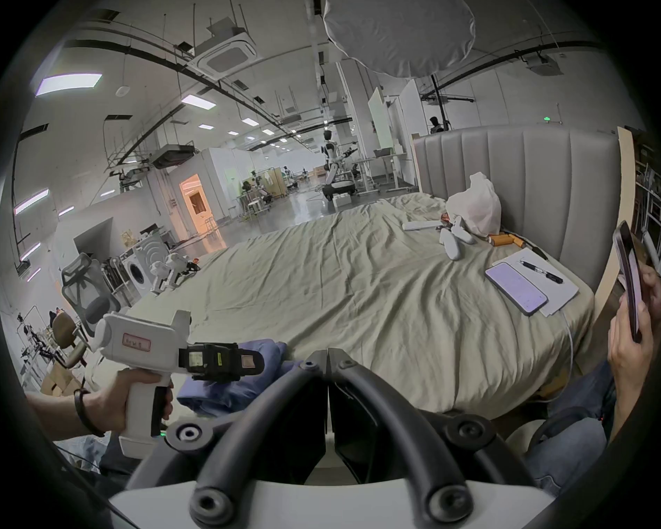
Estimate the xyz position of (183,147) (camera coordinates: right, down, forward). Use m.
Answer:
(-5.280, -4.195, 4.963)

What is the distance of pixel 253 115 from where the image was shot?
18.840ft

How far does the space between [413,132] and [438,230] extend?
293.1cm

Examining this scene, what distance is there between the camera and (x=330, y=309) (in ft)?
1.461

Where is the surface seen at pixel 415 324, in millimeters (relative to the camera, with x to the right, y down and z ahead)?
(160, 111, 338)

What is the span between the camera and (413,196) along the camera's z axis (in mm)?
1067

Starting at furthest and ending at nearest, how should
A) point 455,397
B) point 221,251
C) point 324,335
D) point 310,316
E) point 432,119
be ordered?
point 432,119
point 221,251
point 310,316
point 324,335
point 455,397

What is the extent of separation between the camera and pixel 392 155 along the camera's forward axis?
10.867 ft

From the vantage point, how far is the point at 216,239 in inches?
188.03

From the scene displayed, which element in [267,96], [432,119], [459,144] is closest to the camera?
[459,144]

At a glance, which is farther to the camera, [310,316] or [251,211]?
[251,211]

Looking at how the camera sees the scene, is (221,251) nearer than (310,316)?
No

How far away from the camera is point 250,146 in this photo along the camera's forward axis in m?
6.539

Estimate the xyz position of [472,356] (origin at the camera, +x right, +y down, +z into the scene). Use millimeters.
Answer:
(228, 146, 241)

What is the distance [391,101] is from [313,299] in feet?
14.035

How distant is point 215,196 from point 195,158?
1.804 m

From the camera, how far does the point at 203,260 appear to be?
1166 millimetres

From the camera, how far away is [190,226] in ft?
21.397

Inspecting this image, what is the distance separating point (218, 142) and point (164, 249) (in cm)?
626.8

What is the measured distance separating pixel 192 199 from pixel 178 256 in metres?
7.604

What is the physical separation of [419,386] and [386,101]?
477.7cm

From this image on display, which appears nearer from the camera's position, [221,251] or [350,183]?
[221,251]

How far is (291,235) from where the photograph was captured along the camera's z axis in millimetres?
1020
